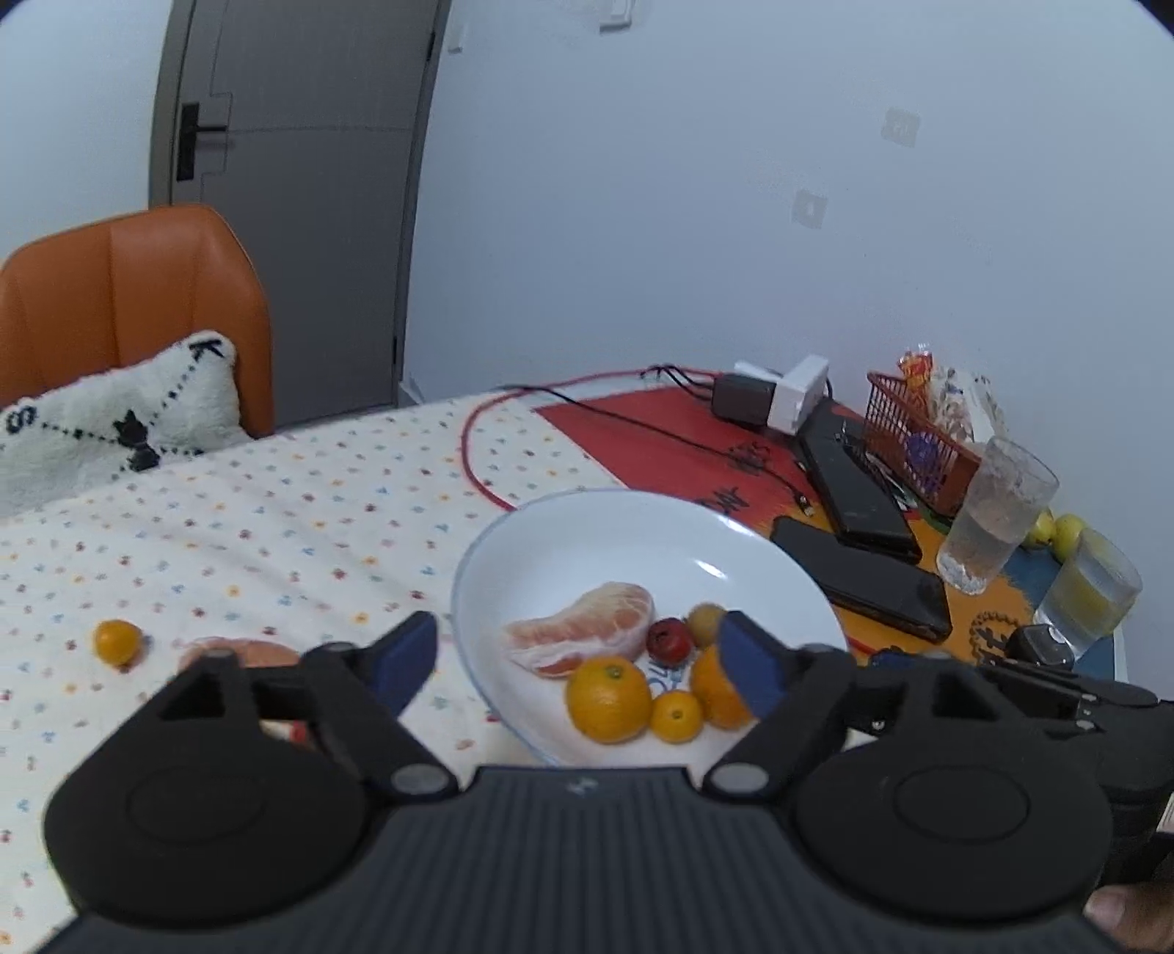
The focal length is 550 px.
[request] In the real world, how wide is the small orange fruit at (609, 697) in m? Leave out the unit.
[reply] 0.04
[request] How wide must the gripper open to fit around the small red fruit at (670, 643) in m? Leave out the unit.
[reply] 0.02
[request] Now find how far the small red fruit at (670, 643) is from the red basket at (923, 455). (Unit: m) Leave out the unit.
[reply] 0.44
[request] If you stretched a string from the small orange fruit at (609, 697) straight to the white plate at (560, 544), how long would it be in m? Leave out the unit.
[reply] 0.12
